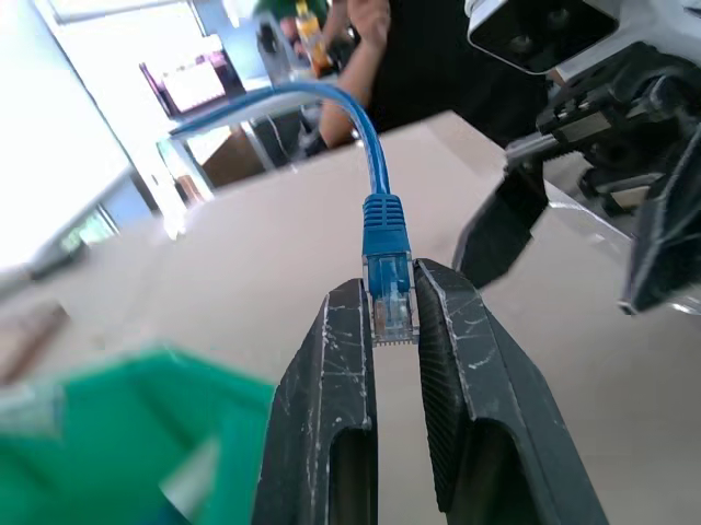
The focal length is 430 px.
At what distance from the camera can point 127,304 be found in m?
0.424

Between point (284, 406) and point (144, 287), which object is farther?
point (144, 287)

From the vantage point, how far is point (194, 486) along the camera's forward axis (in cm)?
20.5

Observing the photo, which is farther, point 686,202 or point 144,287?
point 144,287

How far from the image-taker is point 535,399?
0.060m

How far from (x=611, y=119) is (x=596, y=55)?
29mm

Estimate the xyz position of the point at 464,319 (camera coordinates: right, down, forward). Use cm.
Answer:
(1.9, 0.9, 7.2)

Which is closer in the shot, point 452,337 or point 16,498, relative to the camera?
point 452,337

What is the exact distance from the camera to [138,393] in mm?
204

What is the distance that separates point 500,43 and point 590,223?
17.0 centimetres

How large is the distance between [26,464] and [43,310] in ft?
1.012

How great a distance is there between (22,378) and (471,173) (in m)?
0.439

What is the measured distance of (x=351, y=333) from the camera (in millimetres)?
72

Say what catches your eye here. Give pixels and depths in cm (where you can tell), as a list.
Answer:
- blue cable (387, 235)
- person (372, 33): 81.9 cm

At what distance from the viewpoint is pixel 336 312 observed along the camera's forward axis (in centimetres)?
7.8

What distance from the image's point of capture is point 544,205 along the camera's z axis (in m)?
0.199

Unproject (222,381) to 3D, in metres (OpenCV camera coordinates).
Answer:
(-0.059, 0.055, 0.199)

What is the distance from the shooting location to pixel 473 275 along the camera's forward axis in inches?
7.00
